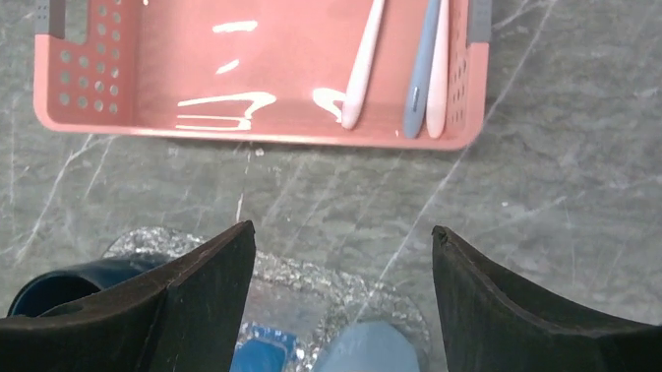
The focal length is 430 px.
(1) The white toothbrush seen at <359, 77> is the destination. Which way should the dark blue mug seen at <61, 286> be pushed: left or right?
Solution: right
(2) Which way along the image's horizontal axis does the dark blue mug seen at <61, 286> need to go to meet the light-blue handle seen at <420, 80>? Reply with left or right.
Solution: right
